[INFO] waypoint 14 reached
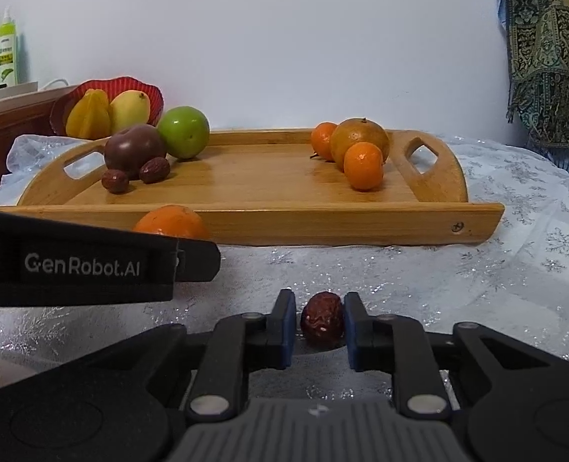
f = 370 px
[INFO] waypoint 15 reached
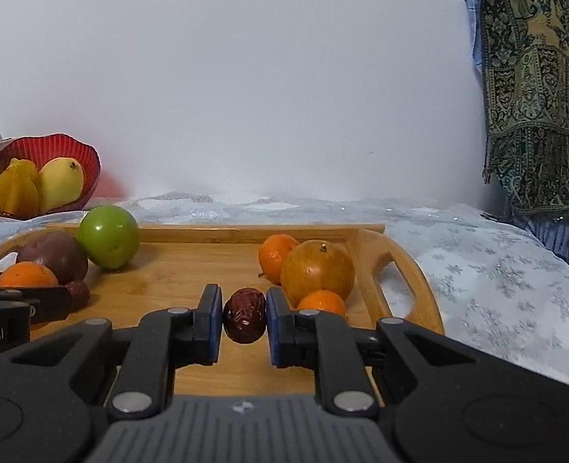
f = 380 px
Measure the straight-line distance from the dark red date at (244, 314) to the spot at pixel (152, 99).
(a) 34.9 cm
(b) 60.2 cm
(b) 60.2 cm
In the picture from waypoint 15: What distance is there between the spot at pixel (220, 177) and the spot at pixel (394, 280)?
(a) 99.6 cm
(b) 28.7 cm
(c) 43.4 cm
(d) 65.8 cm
(c) 43.4 cm
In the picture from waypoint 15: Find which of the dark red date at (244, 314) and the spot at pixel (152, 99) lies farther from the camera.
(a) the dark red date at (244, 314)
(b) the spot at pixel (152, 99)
(b) the spot at pixel (152, 99)
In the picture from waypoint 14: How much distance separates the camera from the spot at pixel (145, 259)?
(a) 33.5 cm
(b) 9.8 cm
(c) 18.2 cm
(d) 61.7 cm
(b) 9.8 cm
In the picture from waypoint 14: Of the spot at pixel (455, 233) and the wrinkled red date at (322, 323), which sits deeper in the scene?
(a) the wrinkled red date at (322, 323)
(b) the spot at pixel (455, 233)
(b) the spot at pixel (455, 233)
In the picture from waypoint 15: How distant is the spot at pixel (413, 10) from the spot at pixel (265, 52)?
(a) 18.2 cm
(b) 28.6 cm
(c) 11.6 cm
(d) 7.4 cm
(b) 28.6 cm
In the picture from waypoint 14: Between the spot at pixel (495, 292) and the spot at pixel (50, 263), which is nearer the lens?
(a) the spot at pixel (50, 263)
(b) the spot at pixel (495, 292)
(a) the spot at pixel (50, 263)
